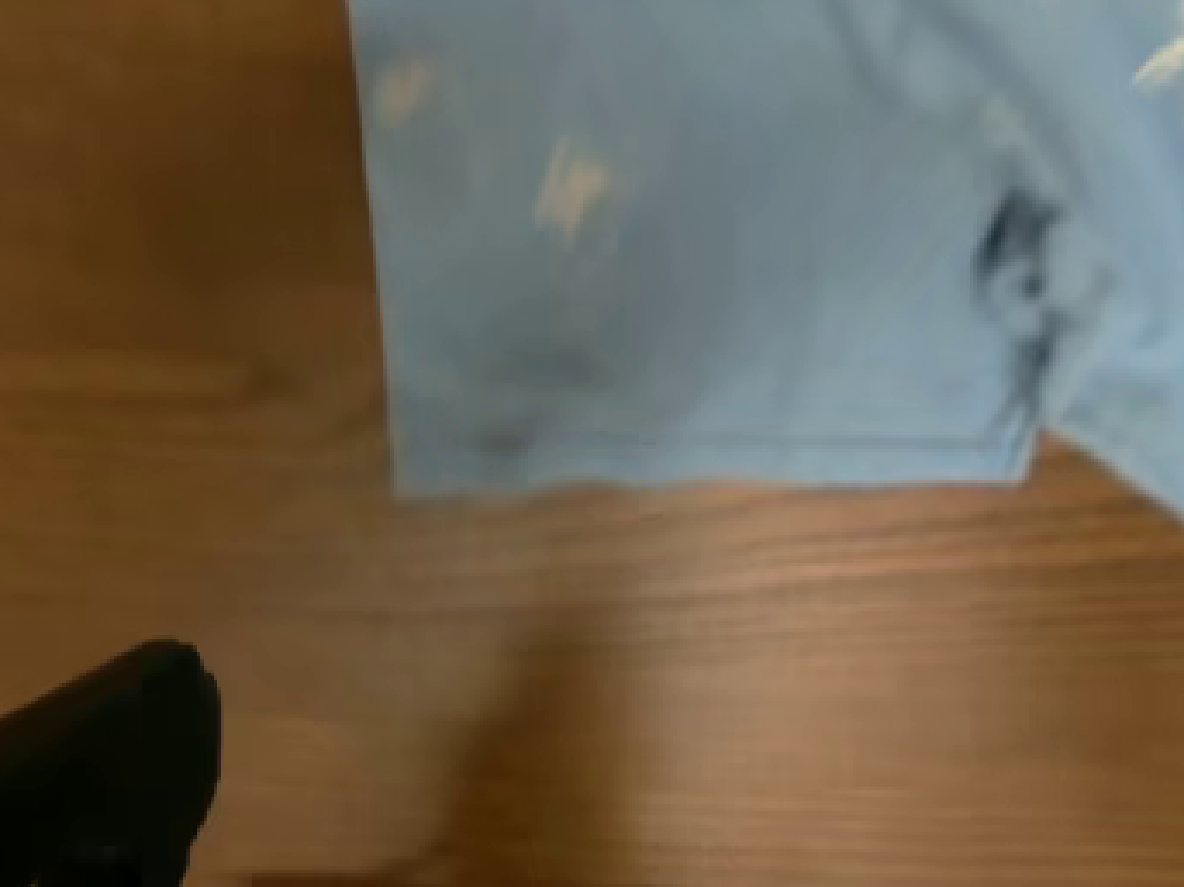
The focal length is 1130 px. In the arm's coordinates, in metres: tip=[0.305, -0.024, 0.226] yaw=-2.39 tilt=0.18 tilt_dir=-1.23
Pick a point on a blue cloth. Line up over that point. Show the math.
Blue cloth: at (1158, 70)
Going straight down, the gripper lands at: (688, 195)
Error right in the picture ≈ 0.133 m
Error up in the picture ≈ 0.036 m
Picture right, in the arm's axes = (cos(yaw), sin(yaw)) = (cos(-2.39), sin(-2.39)) = (-0.731, -0.683)
Picture up, in the arm's axes = (-sin(yaw), cos(yaw)) = (0.683, -0.731)
Move = error right * picture right + error up * picture up = 0.133 * (-0.731, -0.683) + 0.036 * (0.683, -0.731) = (-0.073, -0.117) m
Target = tip + move = (0.305, -0.024) + (-0.073, -0.117) = (0.232, -0.141) m
Length of the move = sqrt((-0.073)^2 + (-0.117)^2) = 0.138 m
Lined up before moving (within 0.02 m)? 0.138 >= 0.02, so no
